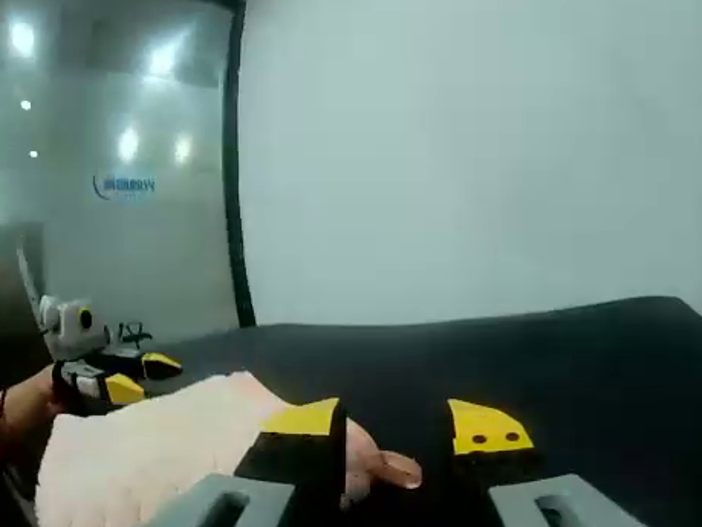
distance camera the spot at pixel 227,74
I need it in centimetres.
123.1 cm.
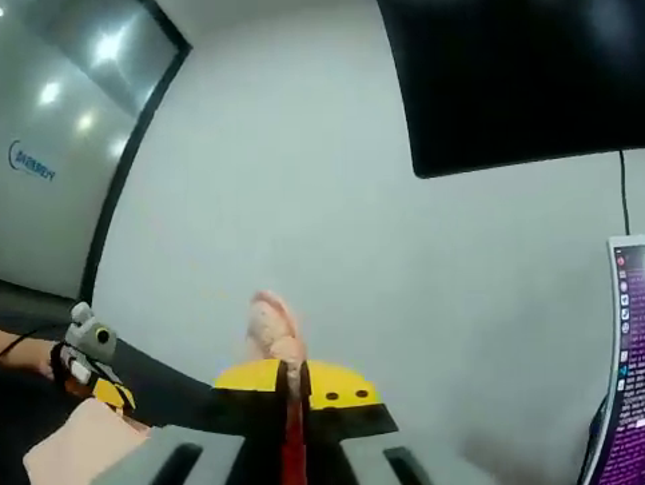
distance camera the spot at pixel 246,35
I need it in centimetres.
115.6 cm.
